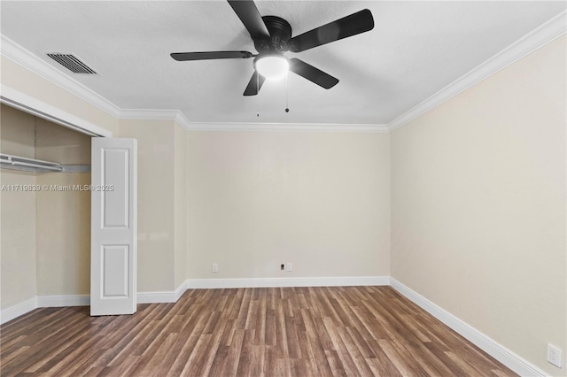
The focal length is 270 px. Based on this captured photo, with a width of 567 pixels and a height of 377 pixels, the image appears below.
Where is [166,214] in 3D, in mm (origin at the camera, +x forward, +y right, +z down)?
(3701, -1616, 360)

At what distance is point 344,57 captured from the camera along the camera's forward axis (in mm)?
2295

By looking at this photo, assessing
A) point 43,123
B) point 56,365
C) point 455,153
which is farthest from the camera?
point 43,123

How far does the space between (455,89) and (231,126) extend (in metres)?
3.02

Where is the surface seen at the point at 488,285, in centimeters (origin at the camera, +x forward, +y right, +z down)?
(244, 186, 88)

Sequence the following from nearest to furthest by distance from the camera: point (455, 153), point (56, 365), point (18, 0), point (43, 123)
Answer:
point (18, 0) → point (56, 365) → point (455, 153) → point (43, 123)

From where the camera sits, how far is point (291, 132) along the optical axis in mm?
4367

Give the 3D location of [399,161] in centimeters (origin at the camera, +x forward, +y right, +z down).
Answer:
(413, 178, -42)

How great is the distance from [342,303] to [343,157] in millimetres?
2218

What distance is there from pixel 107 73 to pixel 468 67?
11.1 feet

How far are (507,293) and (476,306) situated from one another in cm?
41

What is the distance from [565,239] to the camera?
5.97ft

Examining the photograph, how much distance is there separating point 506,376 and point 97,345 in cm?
360

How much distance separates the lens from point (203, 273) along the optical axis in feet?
13.9

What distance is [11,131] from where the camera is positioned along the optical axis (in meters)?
3.22

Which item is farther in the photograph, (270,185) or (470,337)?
(270,185)

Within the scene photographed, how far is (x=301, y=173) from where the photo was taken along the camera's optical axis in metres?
4.38

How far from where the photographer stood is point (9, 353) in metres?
2.47

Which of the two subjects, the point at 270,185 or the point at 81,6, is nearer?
the point at 81,6

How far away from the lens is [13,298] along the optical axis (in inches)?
126

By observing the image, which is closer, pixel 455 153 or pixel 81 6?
pixel 81 6

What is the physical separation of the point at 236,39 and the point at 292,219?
113 inches

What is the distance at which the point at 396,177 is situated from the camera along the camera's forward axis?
421 cm
